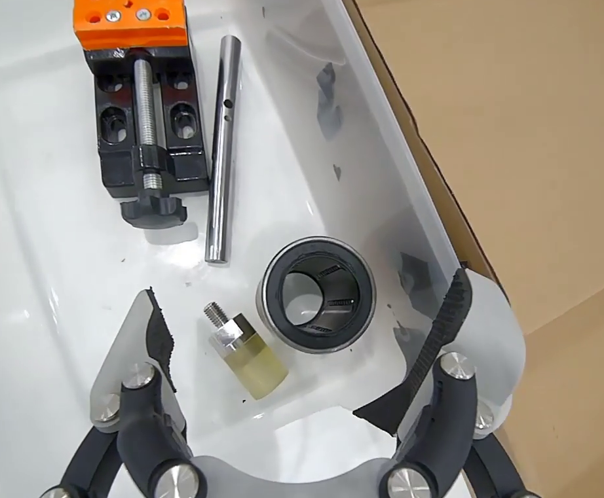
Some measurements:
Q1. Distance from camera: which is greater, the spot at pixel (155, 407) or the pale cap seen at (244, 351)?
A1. the pale cap seen at (244, 351)

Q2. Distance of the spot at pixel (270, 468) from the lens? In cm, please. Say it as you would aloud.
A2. eighteen centimetres

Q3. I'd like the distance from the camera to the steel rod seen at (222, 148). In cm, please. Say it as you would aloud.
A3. twenty centimetres

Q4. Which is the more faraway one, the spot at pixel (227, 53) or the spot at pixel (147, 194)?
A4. the spot at pixel (227, 53)

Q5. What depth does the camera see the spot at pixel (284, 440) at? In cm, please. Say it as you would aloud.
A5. eighteen centimetres

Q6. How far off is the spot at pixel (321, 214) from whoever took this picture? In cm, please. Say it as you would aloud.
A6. twenty-one centimetres

